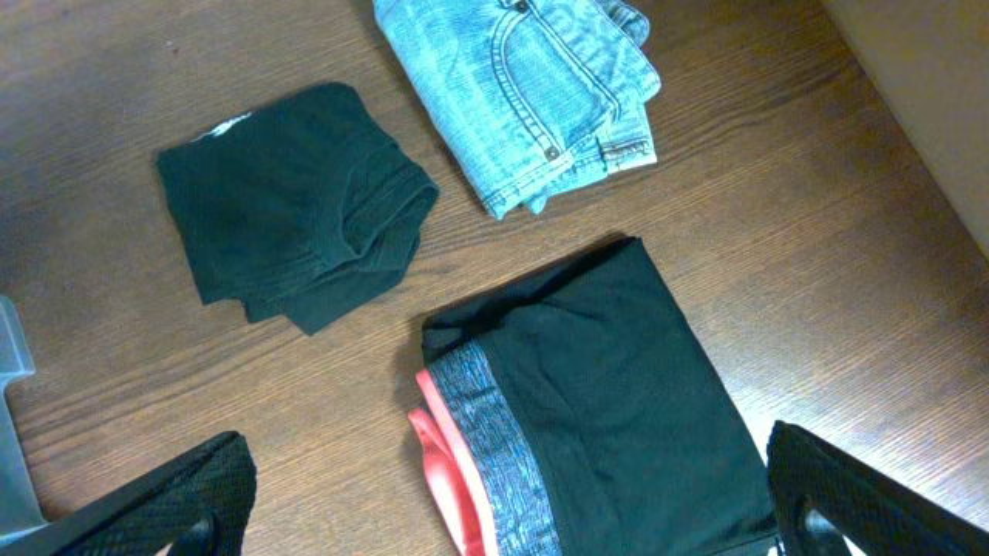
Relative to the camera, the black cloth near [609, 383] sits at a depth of 336 mm.
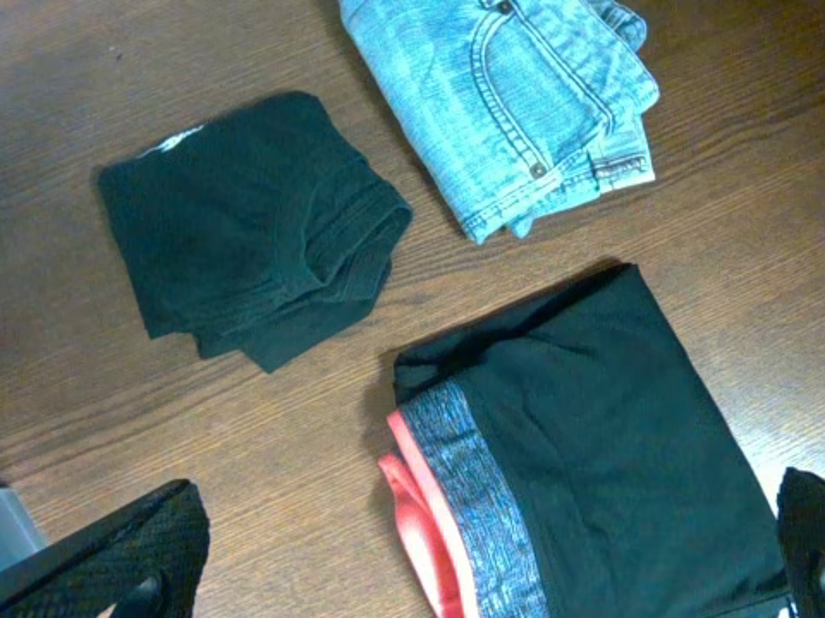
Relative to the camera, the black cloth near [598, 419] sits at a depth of 335 mm.
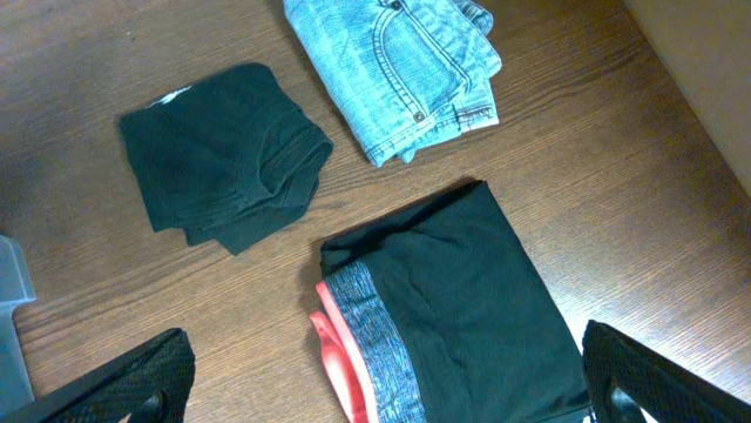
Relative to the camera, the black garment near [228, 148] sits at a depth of 338 mm.
